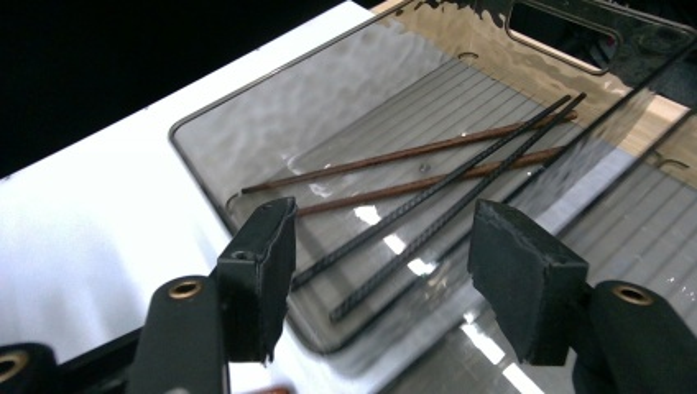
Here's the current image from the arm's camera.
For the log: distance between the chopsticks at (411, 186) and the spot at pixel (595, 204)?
Roughly 11.5 cm.
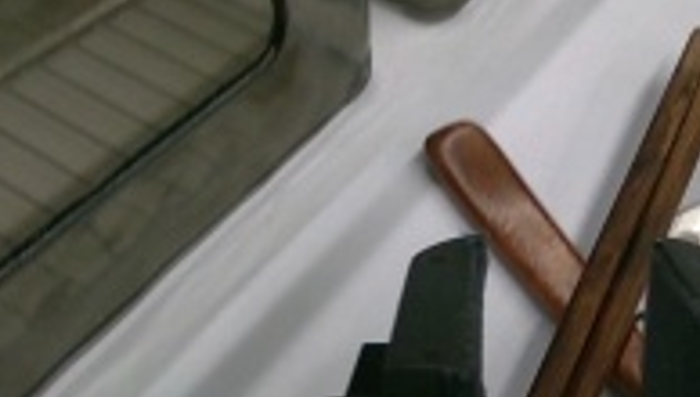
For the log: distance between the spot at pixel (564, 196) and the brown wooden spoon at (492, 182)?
Roughly 1.9 cm.
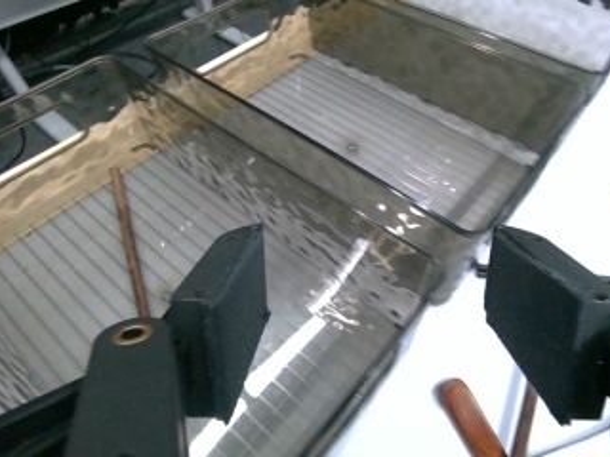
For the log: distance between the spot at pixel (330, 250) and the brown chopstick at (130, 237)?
Roughly 13.5 cm.
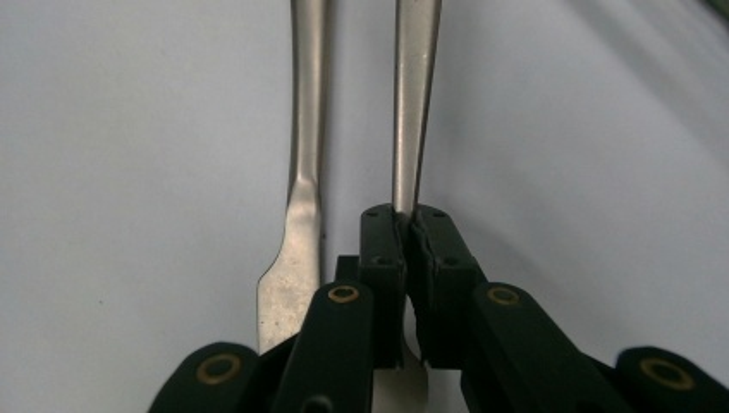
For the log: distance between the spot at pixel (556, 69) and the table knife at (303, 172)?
Roughly 8.7 cm.
